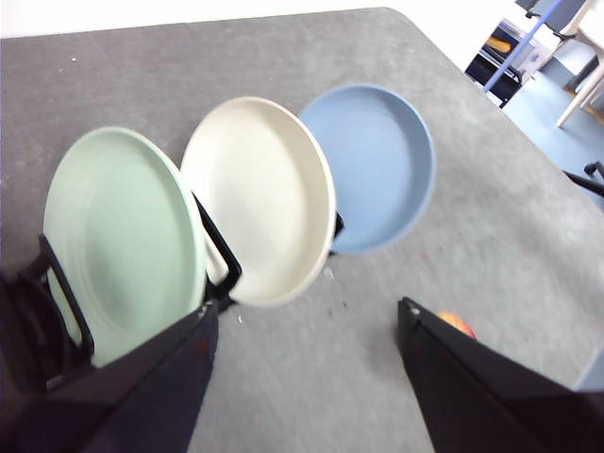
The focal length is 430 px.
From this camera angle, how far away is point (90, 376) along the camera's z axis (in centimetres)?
8.7

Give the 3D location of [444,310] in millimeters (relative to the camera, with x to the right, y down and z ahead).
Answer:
(182, 112, 573)

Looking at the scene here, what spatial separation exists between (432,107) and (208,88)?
44.3 centimetres

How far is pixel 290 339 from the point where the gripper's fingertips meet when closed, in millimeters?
355

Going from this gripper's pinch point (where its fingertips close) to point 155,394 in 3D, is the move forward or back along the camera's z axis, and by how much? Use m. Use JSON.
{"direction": "back", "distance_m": 0.043}

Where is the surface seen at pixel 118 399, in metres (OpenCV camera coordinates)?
(-0.034, 0.031, 0.078)

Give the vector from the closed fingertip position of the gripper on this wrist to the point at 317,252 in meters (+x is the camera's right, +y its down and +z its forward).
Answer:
(0.008, -0.004, 0.256)

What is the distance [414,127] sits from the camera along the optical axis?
1.598 ft

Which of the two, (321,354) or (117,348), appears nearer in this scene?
(117,348)

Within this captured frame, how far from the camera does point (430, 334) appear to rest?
0.349 feet

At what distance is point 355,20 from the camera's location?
944mm

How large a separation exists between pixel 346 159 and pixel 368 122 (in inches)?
2.05

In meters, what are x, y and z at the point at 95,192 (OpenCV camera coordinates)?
(-0.193, -0.031, 0.390)

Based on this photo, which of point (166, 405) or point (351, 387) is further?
point (351, 387)

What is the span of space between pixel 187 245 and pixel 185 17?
55.3 cm

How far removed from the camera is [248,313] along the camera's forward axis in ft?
1.557

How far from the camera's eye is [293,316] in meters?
0.491

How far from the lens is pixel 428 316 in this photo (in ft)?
0.381

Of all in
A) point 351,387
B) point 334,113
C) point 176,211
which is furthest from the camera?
point 334,113

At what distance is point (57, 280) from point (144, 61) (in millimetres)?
401

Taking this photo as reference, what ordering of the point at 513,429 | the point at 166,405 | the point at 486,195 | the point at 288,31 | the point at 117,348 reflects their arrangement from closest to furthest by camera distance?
the point at 513,429
the point at 166,405
the point at 117,348
the point at 486,195
the point at 288,31

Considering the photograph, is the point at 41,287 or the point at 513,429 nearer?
the point at 513,429

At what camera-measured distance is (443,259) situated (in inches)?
24.62

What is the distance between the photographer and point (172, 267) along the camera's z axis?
0.350m

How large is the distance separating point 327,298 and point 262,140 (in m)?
0.208

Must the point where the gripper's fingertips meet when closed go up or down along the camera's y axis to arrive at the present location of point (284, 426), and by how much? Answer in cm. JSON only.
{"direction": "down", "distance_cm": 16.8}

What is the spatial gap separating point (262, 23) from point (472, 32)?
909 mm
